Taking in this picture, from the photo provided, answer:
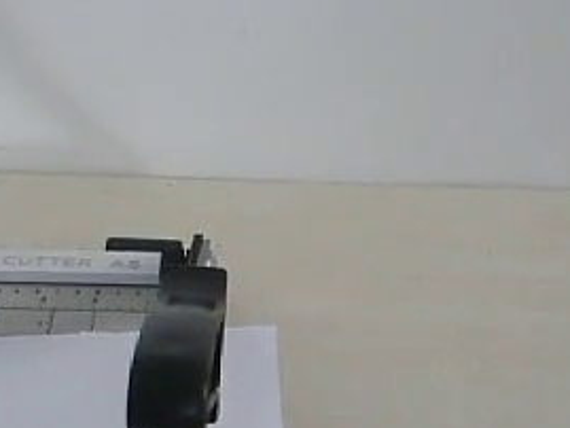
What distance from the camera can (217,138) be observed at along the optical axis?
66.0 centimetres

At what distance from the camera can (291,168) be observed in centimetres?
67.2

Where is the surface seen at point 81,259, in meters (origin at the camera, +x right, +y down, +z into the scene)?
(-0.104, 0.023, 0.528)

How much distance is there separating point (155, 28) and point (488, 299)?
246 millimetres

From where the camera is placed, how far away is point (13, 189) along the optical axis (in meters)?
0.66

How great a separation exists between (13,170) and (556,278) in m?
0.34

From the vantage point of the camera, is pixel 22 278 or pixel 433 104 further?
pixel 433 104

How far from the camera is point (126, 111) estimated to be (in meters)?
0.65

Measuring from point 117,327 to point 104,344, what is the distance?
0.01 meters

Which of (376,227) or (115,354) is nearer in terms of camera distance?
(115,354)

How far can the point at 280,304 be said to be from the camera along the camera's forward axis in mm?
575

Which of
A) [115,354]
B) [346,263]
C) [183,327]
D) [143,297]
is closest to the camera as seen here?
[183,327]

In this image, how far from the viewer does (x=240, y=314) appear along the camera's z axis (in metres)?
0.57

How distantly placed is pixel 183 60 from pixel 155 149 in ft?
0.22

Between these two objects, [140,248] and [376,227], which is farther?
[376,227]

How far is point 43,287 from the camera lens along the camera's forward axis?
519 millimetres

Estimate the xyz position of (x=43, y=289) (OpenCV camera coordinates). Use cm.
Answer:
(-12.1, 3.8, 51.8)

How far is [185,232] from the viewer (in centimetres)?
62.7

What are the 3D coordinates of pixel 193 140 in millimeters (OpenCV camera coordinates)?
(-58, -46, 661)

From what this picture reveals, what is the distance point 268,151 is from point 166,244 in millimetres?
137

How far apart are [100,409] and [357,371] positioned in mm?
144

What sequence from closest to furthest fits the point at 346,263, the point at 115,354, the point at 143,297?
the point at 115,354 < the point at 143,297 < the point at 346,263

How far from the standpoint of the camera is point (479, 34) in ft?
2.02
